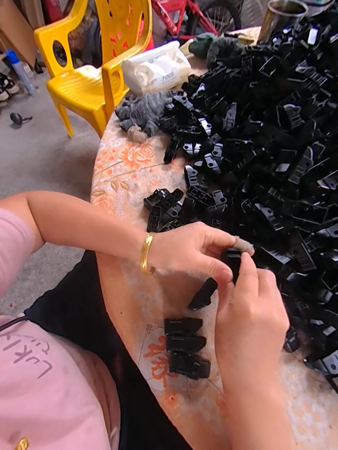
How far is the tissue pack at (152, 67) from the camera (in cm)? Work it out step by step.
Opposite edges: (124, 83), (187, 59)
Actual span ≈ 15.8 cm
Apparent span = √((187 - 124)² + (83 - 59)²) = 67 px
Focal length ≈ 200 px
Distance = focal length × actual span / apparent span = 200 × 15.8 / 67 = 47.2 cm
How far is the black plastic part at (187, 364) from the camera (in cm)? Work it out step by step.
Opposite edges: (168, 362), (210, 369)
Actual span ≈ 5.1 cm
Apparent span = √((210 - 168)² + (369 - 362)²) = 43 px
Distance = focal length × actual span / apparent span = 200 × 5.1 / 43 = 23.7 cm
